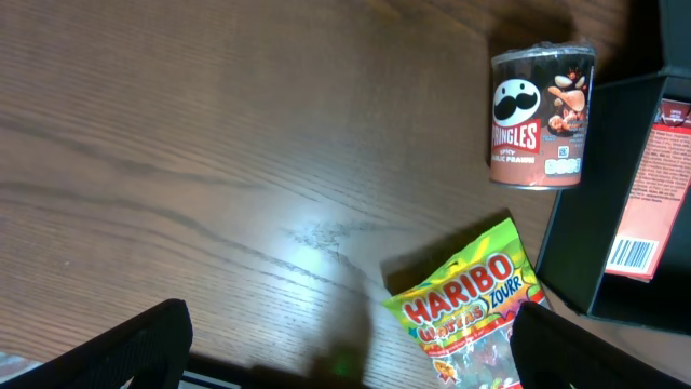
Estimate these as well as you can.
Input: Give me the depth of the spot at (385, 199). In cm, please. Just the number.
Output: 33.6
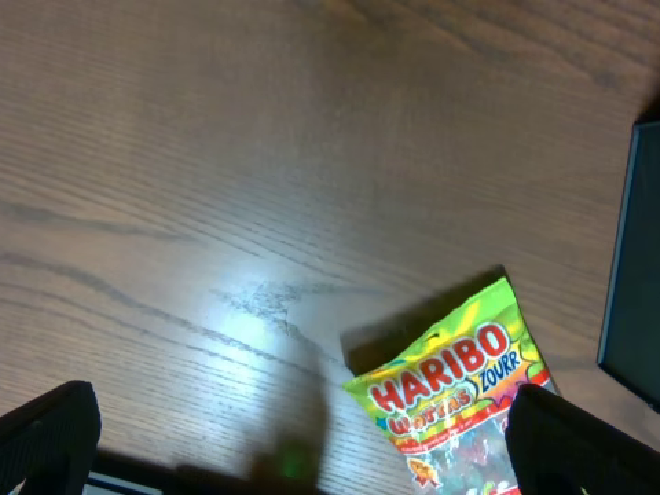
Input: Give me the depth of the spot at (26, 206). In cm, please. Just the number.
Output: 32.8
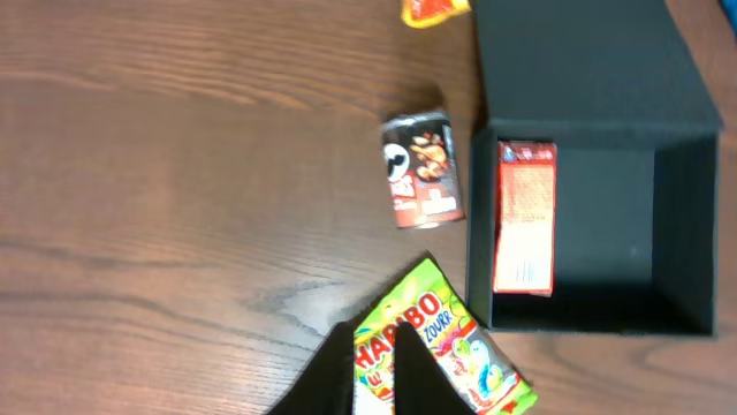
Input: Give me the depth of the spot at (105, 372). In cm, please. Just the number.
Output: 41.8
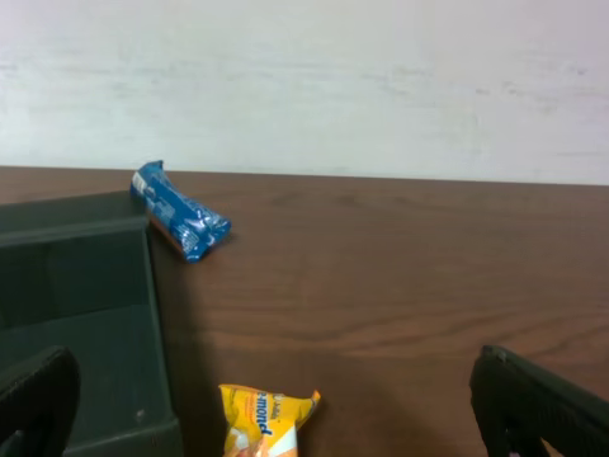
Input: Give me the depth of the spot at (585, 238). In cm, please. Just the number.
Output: 50.5
